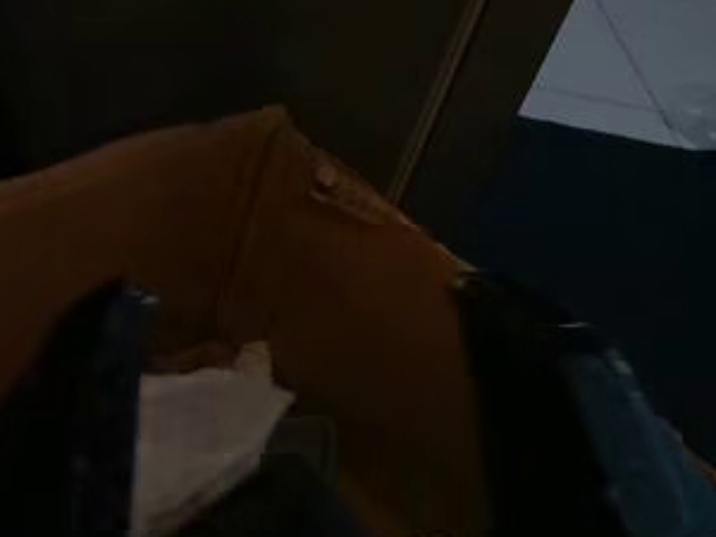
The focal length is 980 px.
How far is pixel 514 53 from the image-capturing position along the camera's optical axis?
0.620 metres

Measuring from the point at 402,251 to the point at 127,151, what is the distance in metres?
0.152

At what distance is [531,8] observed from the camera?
59.9 cm

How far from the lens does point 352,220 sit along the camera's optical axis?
534mm

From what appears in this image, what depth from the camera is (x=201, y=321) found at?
2.060 feet

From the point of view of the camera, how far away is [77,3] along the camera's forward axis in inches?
22.80

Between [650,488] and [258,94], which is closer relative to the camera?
[650,488]

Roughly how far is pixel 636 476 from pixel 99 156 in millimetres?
429

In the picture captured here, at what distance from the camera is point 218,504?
14.05 inches

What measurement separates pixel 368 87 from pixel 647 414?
0.566 meters

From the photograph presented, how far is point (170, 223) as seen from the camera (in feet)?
1.757

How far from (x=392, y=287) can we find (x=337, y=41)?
17.2 cm

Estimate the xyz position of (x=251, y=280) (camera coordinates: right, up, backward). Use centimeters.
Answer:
(-6.6, -0.7, -60.6)

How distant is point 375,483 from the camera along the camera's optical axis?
0.600 metres

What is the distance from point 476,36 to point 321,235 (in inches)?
6.59

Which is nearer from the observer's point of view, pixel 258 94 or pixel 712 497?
pixel 712 497

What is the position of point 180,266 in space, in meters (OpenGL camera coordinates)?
(-0.104, 0.002, -0.570)

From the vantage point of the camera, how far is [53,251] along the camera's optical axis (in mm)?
474

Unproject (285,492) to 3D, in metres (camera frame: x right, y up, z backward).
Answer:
(-0.027, -0.080, -0.359)

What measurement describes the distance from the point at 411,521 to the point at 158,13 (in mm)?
341
